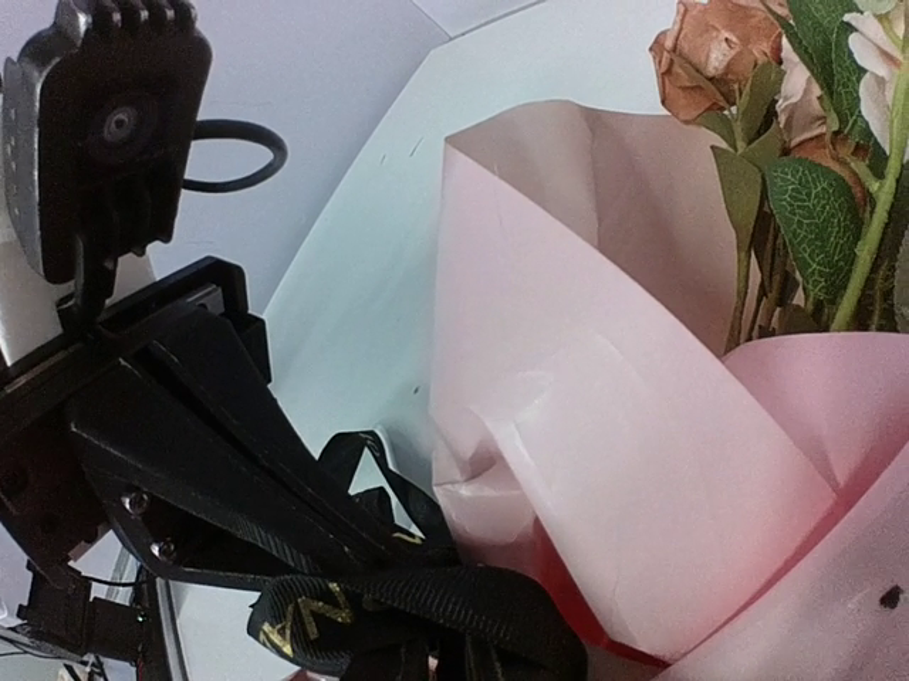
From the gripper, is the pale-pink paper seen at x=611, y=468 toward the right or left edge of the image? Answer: Right.
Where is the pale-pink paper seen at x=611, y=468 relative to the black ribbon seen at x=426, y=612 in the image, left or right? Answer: Right.
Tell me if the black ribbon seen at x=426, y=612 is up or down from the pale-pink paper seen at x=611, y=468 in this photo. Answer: Down.
